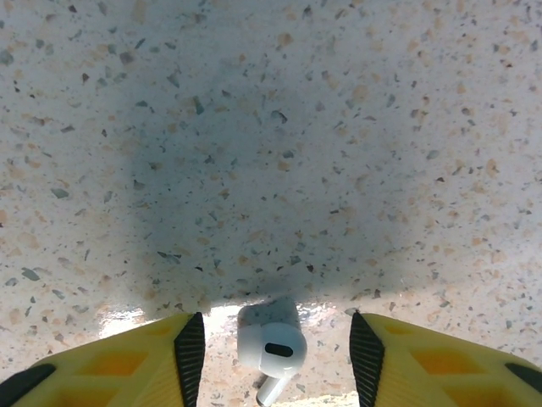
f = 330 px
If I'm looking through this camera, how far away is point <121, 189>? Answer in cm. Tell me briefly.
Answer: Roughly 9.1 cm from the viewpoint.
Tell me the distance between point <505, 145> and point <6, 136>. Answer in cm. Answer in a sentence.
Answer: It's about 13.9 cm.
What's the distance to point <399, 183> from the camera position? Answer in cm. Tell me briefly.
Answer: 9.8 cm or so.
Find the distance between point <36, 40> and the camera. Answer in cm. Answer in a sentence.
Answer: That's 8.1 cm.
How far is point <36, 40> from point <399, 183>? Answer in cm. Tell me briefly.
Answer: roughly 10.3 cm
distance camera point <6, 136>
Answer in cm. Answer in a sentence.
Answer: I'd estimate 8.6 cm.
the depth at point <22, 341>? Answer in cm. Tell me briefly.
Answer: Looks like 10.0 cm.
